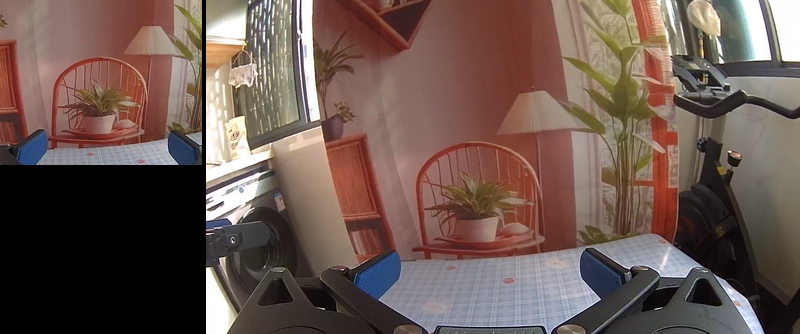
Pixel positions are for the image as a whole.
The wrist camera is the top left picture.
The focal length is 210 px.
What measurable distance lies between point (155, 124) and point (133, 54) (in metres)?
0.364

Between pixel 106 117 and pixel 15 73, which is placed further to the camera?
pixel 106 117

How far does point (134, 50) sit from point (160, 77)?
17.3 cm

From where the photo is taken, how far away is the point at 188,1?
85.3 centimetres

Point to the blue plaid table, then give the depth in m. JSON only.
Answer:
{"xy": [111, 163], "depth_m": 0.696}

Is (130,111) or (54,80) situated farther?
(130,111)

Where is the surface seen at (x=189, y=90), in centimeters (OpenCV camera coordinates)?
(42.7, 4.0, 97.2)

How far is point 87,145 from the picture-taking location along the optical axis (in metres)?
0.957

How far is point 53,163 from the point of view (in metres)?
0.689

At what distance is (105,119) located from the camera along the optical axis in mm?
938

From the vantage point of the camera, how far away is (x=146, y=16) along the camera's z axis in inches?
33.21

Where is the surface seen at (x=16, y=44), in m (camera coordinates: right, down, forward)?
(-0.337, -0.148, 0.795)

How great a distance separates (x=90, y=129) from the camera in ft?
3.084

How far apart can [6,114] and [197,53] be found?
0.914 metres

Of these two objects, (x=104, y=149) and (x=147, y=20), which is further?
(x=147, y=20)

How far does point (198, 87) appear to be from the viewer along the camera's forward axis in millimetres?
974

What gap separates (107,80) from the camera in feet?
2.932

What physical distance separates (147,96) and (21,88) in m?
0.552
